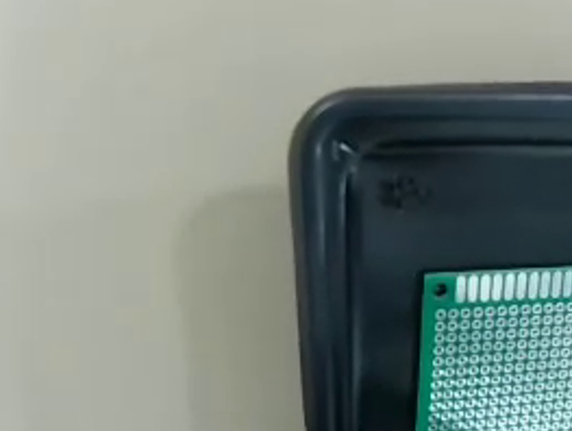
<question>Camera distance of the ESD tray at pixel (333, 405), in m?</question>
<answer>Its depth is about 0.116m.</answer>
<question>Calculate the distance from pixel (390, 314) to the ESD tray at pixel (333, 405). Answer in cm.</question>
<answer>About 3.4cm.</answer>
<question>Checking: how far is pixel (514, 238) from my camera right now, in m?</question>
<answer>0.146m or so.</answer>
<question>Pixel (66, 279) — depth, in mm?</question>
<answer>Depth: 142mm.</answer>
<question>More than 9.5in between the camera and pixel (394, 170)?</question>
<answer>No.</answer>
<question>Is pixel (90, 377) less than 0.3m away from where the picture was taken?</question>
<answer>Yes.</answer>
